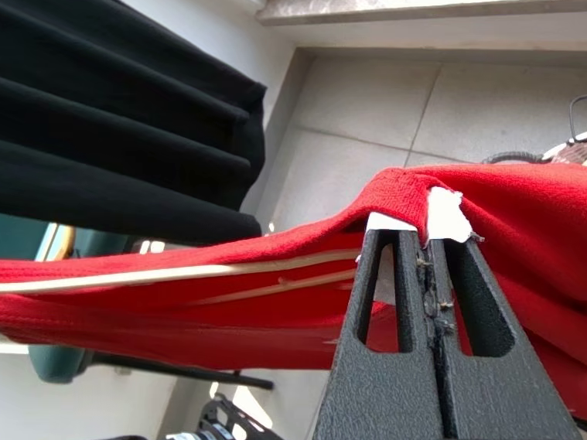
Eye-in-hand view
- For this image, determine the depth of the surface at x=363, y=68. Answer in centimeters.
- 156.1cm.
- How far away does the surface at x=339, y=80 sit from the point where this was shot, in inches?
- 65.0in.
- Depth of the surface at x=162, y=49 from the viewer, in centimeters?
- 79.5cm.
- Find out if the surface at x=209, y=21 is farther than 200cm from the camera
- Nope.
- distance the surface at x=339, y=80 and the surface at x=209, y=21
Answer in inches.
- 17.0in.
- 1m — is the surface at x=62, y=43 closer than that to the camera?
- Yep.
